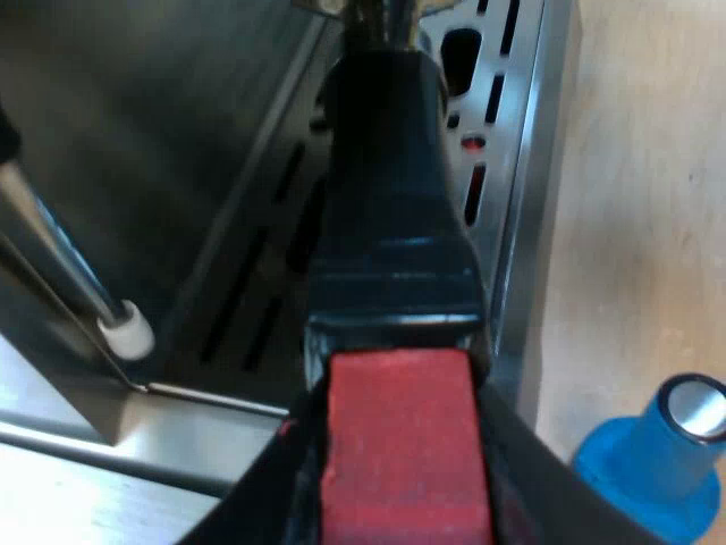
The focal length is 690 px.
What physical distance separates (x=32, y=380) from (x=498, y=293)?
0.154 metres

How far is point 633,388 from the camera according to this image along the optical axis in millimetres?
286

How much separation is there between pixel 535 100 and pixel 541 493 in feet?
0.854

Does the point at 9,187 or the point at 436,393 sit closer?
the point at 436,393

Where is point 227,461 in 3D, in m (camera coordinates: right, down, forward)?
(-0.046, 0.055, 0.220)

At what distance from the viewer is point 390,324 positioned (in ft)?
0.314

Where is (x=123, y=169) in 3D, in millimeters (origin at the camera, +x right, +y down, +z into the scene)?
(-74, -36, 205)

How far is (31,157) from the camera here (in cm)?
16.5

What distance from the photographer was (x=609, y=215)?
1.124 ft

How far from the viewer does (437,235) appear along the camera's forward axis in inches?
4.23

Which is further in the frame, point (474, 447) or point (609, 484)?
point (609, 484)

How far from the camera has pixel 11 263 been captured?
0.173 m

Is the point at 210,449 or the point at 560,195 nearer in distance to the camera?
the point at 210,449

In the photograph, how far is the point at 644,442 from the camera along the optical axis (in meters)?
0.220

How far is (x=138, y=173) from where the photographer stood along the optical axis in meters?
0.214

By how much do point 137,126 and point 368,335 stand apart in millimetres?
144

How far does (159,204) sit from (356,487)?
0.170m

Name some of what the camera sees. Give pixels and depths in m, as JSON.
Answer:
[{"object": "steam wand", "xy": [68, 267], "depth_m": 0.182}, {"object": "slotted drip tray", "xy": [505, 170], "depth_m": 0.287}, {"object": "blue tamper", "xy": [659, 453], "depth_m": 0.214}, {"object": "handle", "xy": [391, 194], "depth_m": 0.116}]
